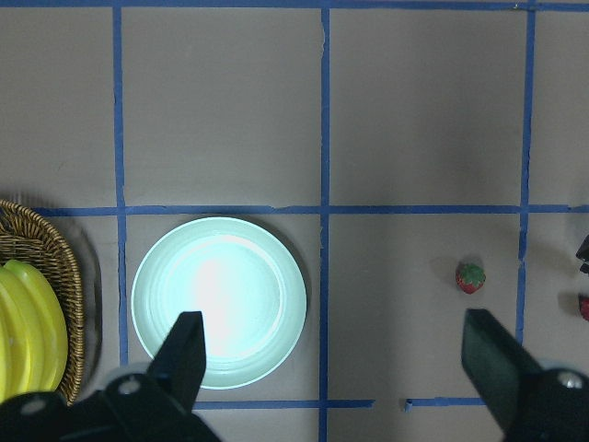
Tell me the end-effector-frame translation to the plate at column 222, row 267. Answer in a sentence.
Shift 11.2 centimeters left, 8.8 centimeters down and 33.0 centimeters forward.

